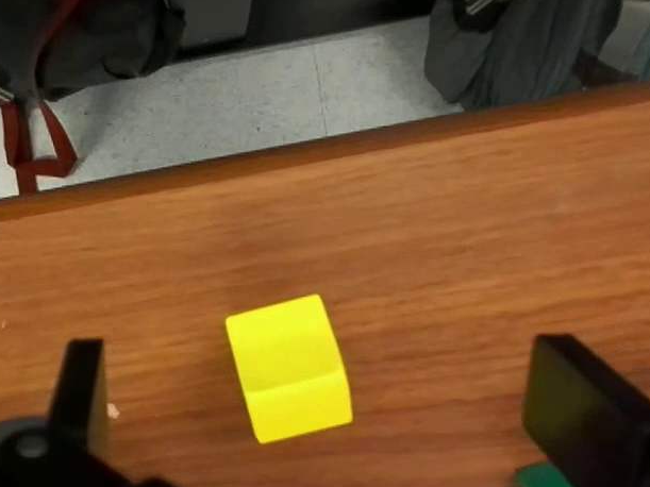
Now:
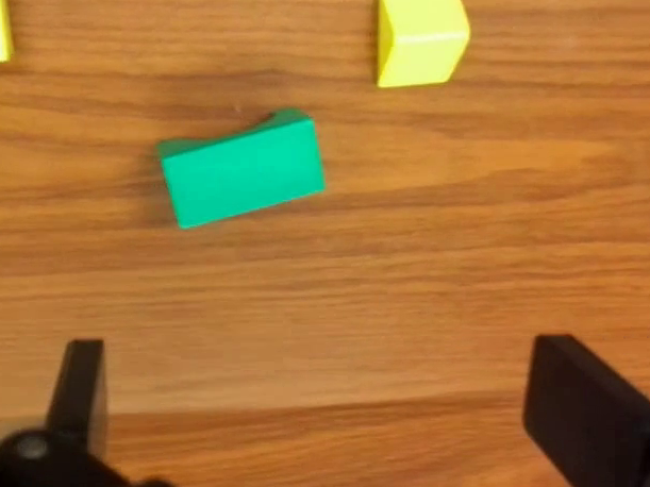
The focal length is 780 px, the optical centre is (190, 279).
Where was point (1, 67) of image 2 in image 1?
hidden
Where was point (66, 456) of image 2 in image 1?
on the gripper
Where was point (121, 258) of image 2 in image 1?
out of view
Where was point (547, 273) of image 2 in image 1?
out of view
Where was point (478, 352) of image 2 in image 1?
out of view
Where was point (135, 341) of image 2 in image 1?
out of view
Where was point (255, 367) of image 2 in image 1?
out of view
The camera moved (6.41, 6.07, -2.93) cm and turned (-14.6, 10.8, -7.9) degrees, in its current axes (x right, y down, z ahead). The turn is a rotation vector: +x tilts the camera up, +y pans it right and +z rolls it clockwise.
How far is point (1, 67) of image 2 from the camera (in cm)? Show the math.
Match in image 1: hidden, so can't triangulate
Depth by eye ≈ 30.1 cm
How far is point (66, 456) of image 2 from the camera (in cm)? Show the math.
Match in image 1: it moves with the camera, so can't triangulate
Depth by eye ≈ 11.2 cm
